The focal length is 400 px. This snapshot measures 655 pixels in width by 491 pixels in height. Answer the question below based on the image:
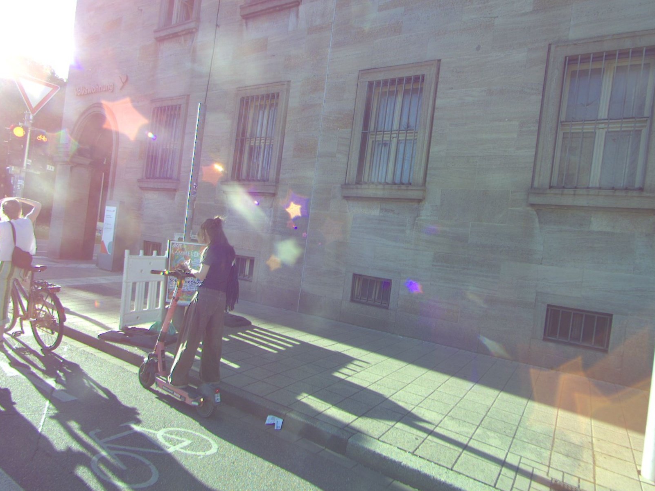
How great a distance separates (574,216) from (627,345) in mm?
1846

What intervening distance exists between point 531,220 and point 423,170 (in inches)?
77.6

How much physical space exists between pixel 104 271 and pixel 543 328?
1115 cm

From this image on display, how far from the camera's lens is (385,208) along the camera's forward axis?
295 inches

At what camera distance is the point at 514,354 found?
6122 millimetres

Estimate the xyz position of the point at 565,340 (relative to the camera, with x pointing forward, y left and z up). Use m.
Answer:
(5.93, -3.56, -1.37)

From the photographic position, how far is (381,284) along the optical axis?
7.71 m

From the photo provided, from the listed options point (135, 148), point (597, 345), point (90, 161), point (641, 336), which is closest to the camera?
point (641, 336)

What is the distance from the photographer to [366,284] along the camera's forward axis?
7.86 metres

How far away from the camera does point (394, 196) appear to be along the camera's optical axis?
7.31 meters

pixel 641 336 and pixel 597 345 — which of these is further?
pixel 597 345

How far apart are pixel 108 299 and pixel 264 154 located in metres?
4.34

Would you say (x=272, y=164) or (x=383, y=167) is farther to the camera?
(x=272, y=164)

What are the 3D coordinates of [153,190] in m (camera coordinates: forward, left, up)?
(11.19, 4.75, 1.46)

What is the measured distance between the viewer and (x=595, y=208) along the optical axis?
5690 mm

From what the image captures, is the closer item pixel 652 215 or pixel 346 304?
pixel 652 215

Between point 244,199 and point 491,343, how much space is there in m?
6.04

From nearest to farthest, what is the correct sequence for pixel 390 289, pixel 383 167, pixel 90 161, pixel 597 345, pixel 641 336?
pixel 641 336
pixel 597 345
pixel 390 289
pixel 383 167
pixel 90 161

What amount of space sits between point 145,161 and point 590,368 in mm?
11287

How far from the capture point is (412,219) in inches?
284

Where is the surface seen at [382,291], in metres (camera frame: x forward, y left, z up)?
(7.62, -1.05, -0.85)

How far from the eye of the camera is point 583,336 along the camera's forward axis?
5.76m

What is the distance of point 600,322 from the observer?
18.9 ft
